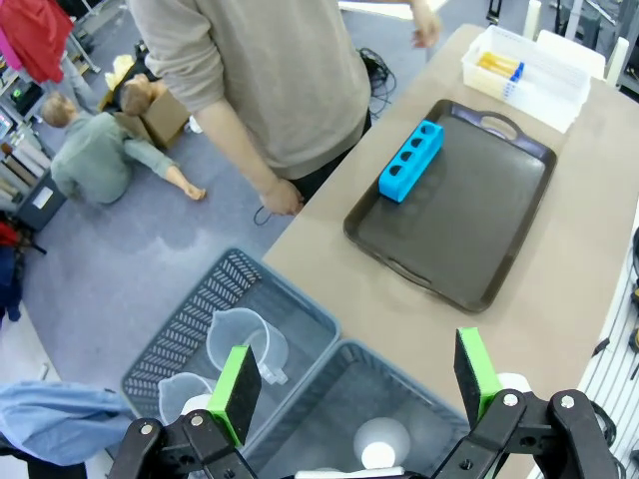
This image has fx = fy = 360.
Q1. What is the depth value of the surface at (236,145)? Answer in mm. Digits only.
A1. 671

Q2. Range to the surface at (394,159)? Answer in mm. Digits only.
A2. 628

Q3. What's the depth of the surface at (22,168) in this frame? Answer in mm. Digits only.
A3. 1810

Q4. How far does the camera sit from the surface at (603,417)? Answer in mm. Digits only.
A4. 516

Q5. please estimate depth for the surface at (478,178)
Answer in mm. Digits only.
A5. 649

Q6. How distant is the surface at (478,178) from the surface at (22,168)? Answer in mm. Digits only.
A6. 2634

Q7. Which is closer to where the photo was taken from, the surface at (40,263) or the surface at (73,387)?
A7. surface at (73,387)

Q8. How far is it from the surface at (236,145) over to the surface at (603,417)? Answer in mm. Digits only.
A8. 932

